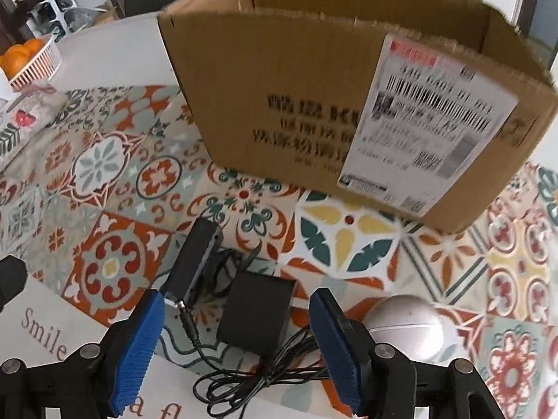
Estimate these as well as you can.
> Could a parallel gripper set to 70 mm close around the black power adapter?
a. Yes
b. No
a
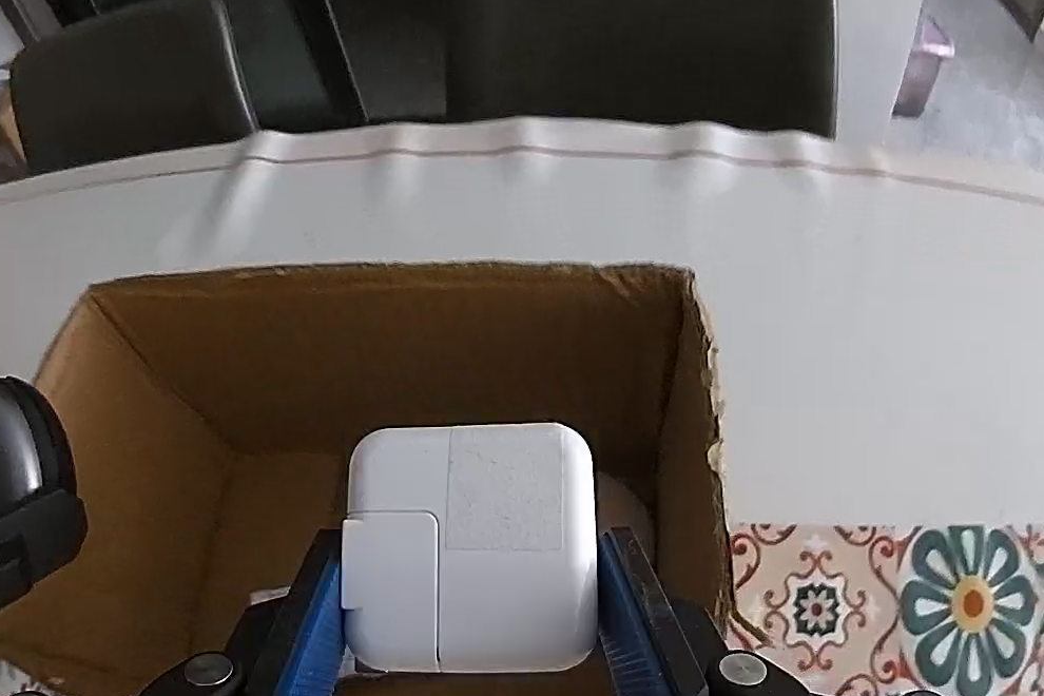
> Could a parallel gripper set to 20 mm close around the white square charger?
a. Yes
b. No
b
